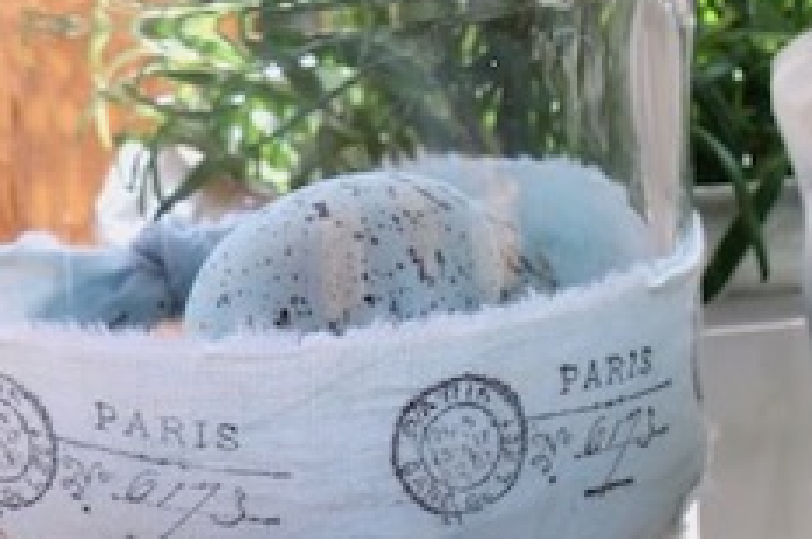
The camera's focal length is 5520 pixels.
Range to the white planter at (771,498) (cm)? It's 110.9cm away.
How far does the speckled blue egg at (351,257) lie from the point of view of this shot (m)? 0.910m from the camera.
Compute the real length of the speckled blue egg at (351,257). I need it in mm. My estimate is 53mm.
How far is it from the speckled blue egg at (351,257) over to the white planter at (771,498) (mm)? roughly 212mm
